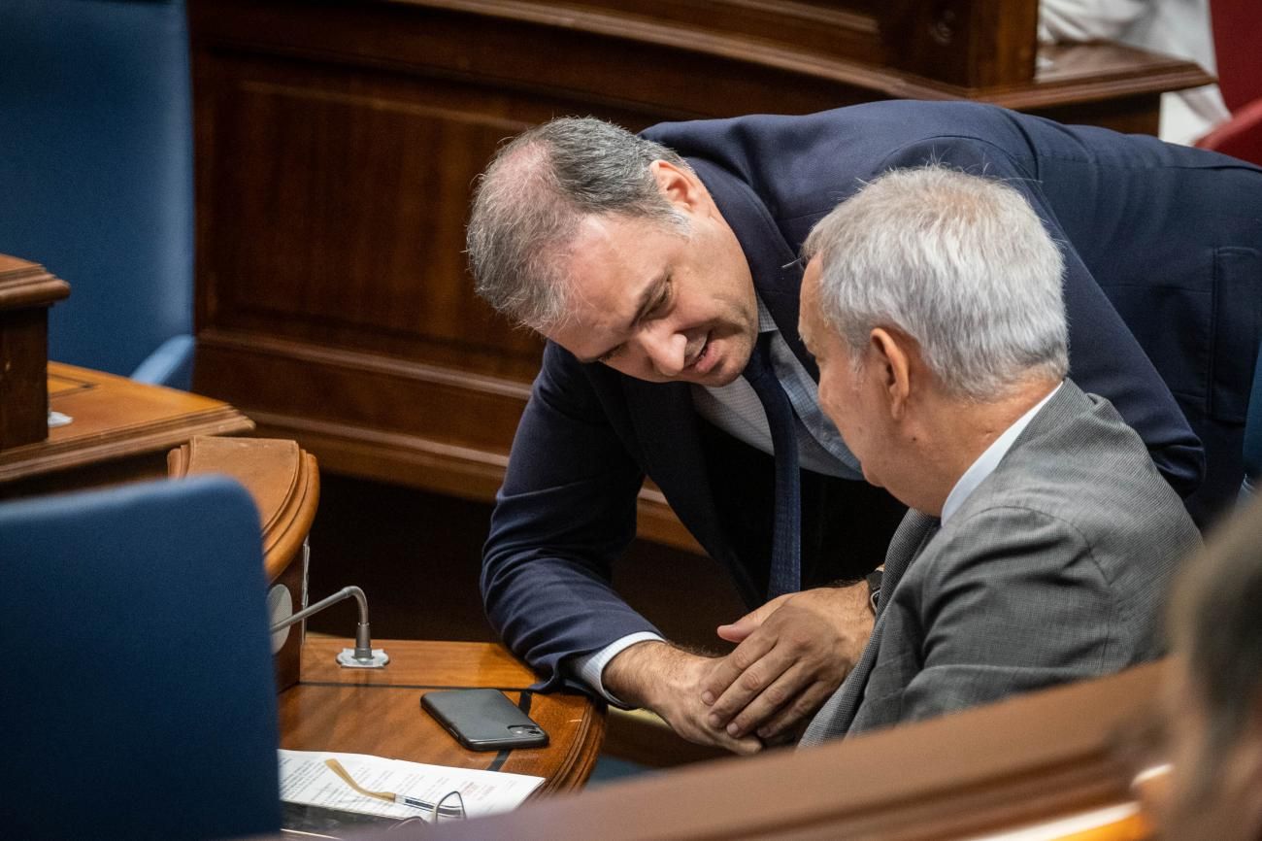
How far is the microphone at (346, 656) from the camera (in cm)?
655.2
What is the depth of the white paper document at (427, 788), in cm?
631.3
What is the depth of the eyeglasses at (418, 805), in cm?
627.4
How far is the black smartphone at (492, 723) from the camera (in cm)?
643.0
